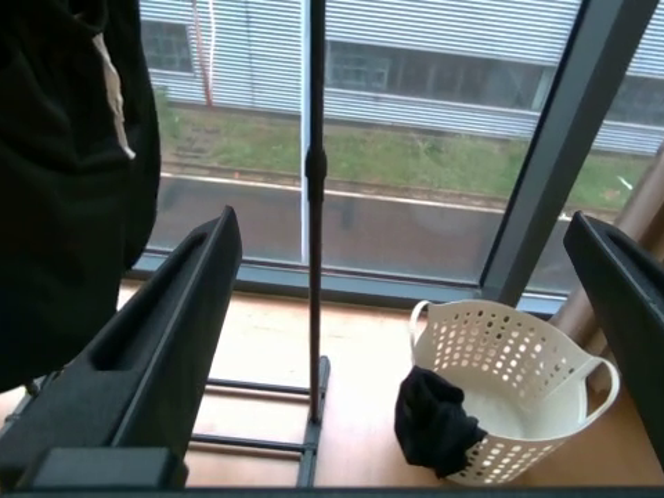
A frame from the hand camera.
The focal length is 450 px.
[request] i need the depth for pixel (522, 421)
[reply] Approximately 1.119 m.
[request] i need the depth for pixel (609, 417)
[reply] Approximately 1.172 m.
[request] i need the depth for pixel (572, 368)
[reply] Approximately 1.027 m.
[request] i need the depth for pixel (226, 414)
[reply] Approximately 1.171 m.
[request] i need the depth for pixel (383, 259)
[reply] Approximately 1.544 m.
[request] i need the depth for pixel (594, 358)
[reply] Approximately 0.986 m.
